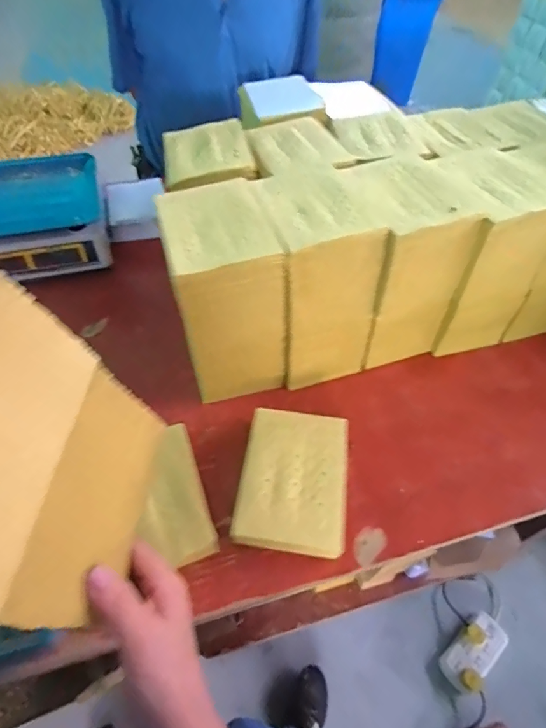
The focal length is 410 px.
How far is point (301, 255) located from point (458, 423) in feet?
1.062

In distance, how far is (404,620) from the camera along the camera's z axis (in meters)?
1.121

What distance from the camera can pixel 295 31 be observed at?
855 millimetres

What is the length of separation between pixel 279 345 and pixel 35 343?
1.027 ft

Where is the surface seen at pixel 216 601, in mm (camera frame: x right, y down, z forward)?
(-61, 254, 434)

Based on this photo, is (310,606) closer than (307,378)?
No

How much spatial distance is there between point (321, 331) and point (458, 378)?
0.767ft

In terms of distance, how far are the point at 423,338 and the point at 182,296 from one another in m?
0.370

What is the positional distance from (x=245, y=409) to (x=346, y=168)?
1.152 ft

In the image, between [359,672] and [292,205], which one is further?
[359,672]

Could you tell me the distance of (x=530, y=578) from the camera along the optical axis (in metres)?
1.225

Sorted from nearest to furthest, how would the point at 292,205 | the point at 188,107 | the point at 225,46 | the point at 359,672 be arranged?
the point at 292,205 < the point at 225,46 < the point at 188,107 < the point at 359,672

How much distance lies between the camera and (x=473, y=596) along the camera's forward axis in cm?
118.3

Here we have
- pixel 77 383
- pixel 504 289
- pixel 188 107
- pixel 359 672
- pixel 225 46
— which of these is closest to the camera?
pixel 77 383

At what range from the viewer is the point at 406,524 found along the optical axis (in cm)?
47.4

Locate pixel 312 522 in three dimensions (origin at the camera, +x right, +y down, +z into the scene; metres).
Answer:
(0.042, 0.172, 0.441)

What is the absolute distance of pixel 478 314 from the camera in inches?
22.93

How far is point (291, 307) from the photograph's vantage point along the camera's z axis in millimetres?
486

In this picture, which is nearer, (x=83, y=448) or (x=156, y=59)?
(x=83, y=448)

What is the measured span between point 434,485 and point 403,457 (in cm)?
5.1

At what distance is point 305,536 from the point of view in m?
0.435

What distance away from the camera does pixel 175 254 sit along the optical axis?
41.8 cm

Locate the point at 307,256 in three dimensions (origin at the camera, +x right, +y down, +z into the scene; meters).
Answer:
(0.038, -0.118, 0.444)
